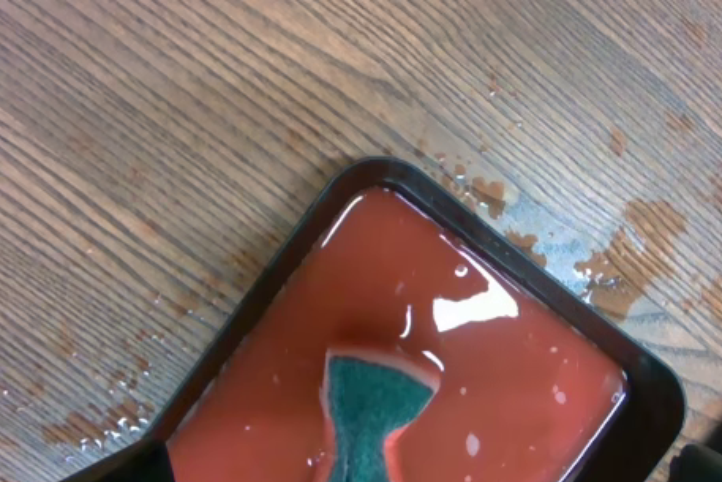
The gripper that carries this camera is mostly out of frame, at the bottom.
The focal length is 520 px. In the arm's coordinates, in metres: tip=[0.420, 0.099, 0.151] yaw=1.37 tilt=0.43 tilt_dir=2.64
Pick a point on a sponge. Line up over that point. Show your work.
Sponge: at (379, 387)
Where the gripper would land: (377, 339)
Error right in the picture ≈ 0.000 m
Error up in the picture ≈ -0.016 m
Picture right, in the arm's axes = (cos(yaw), sin(yaw)) = (cos(1.37), sin(1.37)) = (0.199, 0.980)
Picture up, in the arm's axes = (-sin(yaw), cos(yaw)) = (-0.980, 0.199)
Move = error right * picture right + error up * picture up = 0.000 * (0.199, 0.980) + (-0.016) * (-0.980, 0.199) = (0.016, -0.003) m
New position = tip + move = (0.420, 0.099) + (0.016, -0.003) = (0.436, 0.096) m
Distance to move = sqrt(0.016^2 + (-0.003)^2) = 0.016 m
Lined up before moving (within 0.02 m)? 0.016 < 0.02, so yes
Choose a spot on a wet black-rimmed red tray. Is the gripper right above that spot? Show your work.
Wet black-rimmed red tray: at (607, 474)
Where the gripper would land: (377, 339)
Error right in the picture ≈ 0.114 m
Error up in the picture ≈ -0.067 m
Picture right, in the arm's axes = (cos(yaw), sin(yaw)) = (cos(1.37), sin(1.37)) = (0.199, 0.980)
Picture up, in the arm's axes = (-sin(yaw), cos(yaw)) = (-0.980, 0.199)
Move = error right * picture right + error up * picture up = 0.114 * (0.199, 0.980) + (-0.067) * (-0.980, 0.199) = (0.088, 0.098) m
New position = tip + move = (0.420, 0.099) + (0.088, 0.098) = (0.508, 0.197) m
Distance to move = sqrt(0.088^2 + 0.098^2) = 0.132 m
Lined up (within 0.02 m)? 0.132 >= 0.02, so no
